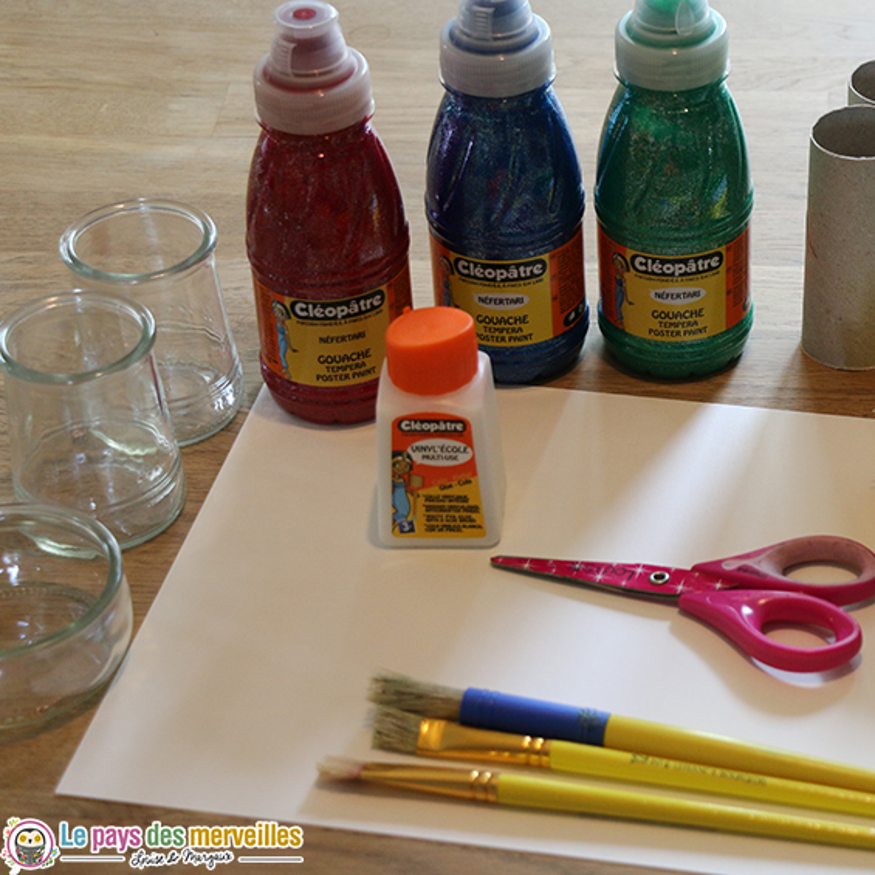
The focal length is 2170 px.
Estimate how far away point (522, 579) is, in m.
0.784
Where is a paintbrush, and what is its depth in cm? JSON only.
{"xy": [607, 804], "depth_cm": 69.4}
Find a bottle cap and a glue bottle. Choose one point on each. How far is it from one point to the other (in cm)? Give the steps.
Bottle cap: at (431, 350), depth ~ 75.9 cm
Glue bottle: at (439, 434), depth ~ 77.1 cm
Difference in the image plane ~ 2.9 cm
Depth difference = 77.1 - 75.9 = 1.2 cm
Straight-line distance = sqrt(difference in the image plane**2 + depth difference**2) = sqrt(2.9**2 + 1.2**2) = 3.1 cm
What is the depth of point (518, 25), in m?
0.789
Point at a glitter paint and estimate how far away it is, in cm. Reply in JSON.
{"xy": [324, 265], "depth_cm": 80.5}
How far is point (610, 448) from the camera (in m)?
0.843
